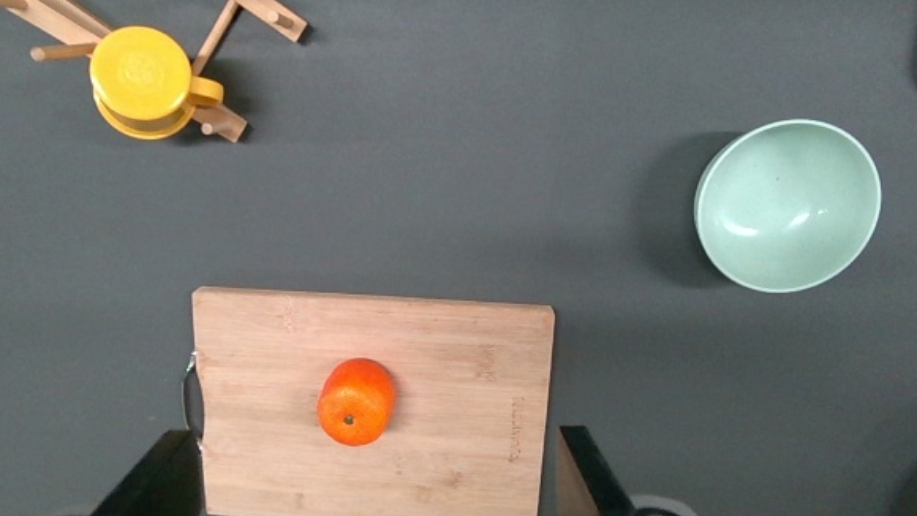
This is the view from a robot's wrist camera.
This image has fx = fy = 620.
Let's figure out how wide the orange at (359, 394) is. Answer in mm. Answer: Probably around 61 mm.
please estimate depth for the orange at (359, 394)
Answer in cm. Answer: It's 51.7 cm away.
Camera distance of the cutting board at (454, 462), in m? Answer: 0.582 m or so.
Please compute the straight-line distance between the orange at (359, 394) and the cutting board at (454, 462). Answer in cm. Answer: I'd say 13.4 cm.
